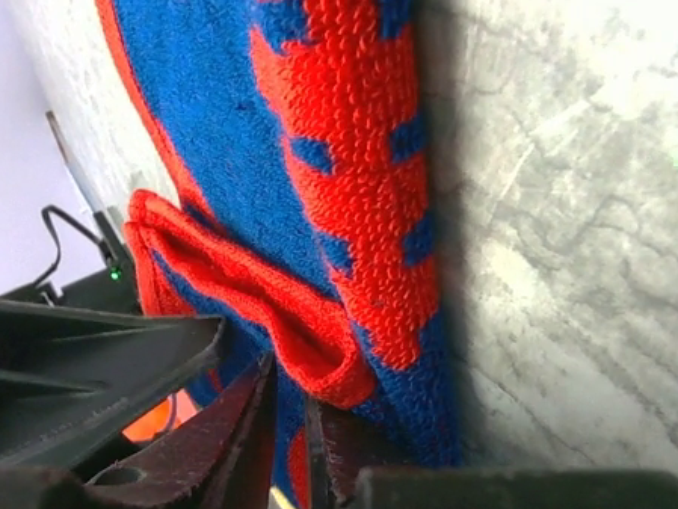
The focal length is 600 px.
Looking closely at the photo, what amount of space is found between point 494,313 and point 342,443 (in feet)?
0.10

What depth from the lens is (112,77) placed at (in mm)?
249

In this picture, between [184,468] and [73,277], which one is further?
[73,277]

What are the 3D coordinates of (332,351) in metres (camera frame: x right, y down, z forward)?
(-0.001, 0.018, 0.111)

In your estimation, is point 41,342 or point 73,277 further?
point 73,277

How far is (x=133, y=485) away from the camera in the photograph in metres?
0.07

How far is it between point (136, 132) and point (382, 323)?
20.5 cm

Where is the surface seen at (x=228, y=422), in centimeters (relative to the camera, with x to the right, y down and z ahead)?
(-1.8, 2.8, 9.7)

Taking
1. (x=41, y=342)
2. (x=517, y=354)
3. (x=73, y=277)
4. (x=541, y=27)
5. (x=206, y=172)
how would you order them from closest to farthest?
(x=541, y=27) < (x=517, y=354) < (x=206, y=172) < (x=41, y=342) < (x=73, y=277)

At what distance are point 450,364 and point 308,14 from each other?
58 mm

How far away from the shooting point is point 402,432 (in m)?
0.09

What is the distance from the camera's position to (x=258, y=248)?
0.13 meters

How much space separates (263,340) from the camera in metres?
0.14

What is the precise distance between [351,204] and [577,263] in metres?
0.03

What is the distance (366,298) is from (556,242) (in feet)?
0.09

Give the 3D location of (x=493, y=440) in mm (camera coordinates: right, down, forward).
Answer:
(25, 30, 95)

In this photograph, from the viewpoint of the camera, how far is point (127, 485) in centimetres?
6.7

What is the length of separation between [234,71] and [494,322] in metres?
0.06

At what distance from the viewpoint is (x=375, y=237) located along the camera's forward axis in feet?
0.26

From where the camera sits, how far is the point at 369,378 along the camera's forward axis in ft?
0.33

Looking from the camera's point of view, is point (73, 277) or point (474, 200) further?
point (73, 277)

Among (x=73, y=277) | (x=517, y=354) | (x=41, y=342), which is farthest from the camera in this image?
(x=73, y=277)

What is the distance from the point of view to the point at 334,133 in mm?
72
